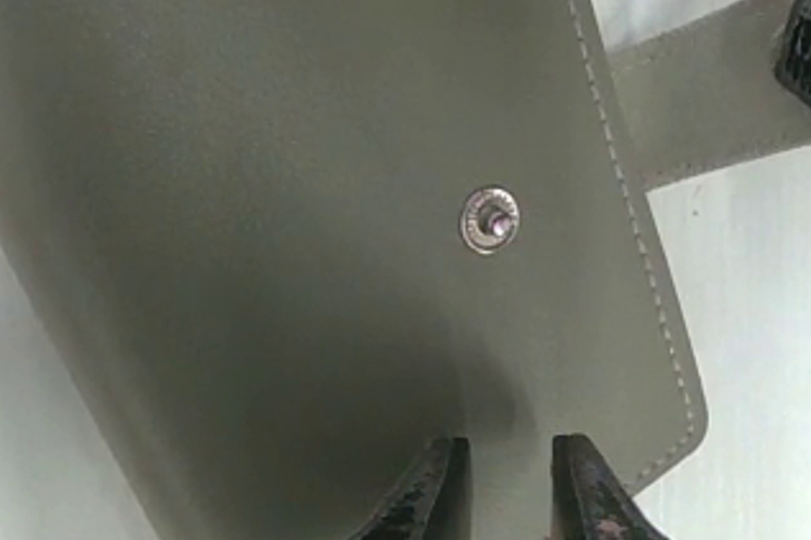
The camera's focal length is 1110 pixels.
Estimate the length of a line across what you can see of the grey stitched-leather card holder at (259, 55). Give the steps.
True size ≈ 7.7 cm
Edge pixels: (52, 331), (619, 123)
Size in pixels = √((619 − 52)² + (331 − 123)²) = 604 px
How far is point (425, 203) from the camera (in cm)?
14.0
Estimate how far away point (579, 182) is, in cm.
15.1
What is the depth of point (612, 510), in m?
0.112
